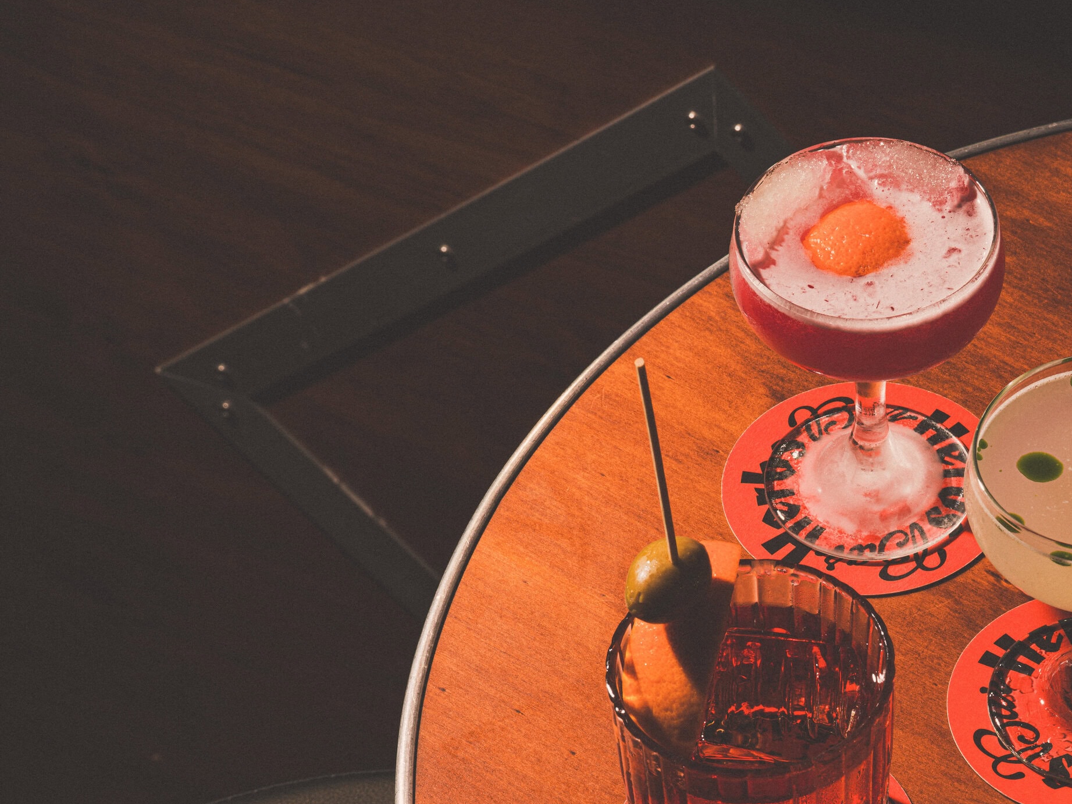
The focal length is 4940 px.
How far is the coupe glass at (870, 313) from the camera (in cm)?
156.6
